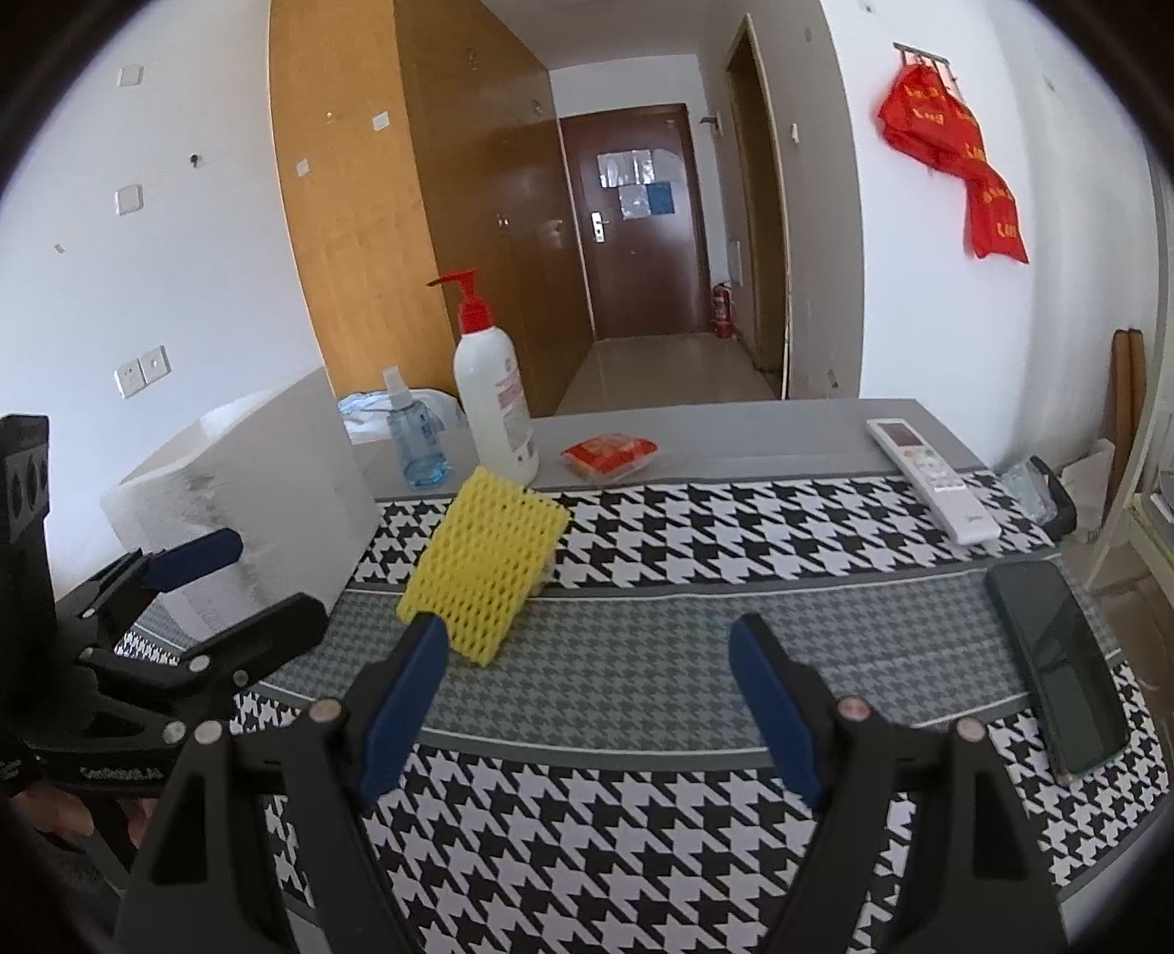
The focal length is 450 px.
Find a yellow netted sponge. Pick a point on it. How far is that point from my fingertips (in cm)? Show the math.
Where the fingertips would meet: at (591, 623), depth ~ 12.9 cm
Yellow netted sponge: at (495, 541), depth ~ 27.0 cm
Ahead = object depth - fingertip depth = 27.0 - 12.9 = 14.1 cm
Right of the fingertips ~ -5.7 cm
Down from the fingertips ~ -1.1 cm
Straight-line distance = sqrt(ahead**2 + right**2 + down**2) = sqrt(14.1**2 + (-5.7)**2 + (-1.1)**2) = 15.2 cm
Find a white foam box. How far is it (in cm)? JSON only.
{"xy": [266, 465], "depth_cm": 24.8}
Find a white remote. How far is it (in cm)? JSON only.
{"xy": [963, 518], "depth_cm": 24.7}
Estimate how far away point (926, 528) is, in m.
0.272
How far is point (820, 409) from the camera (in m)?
0.455
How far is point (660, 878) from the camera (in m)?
0.136
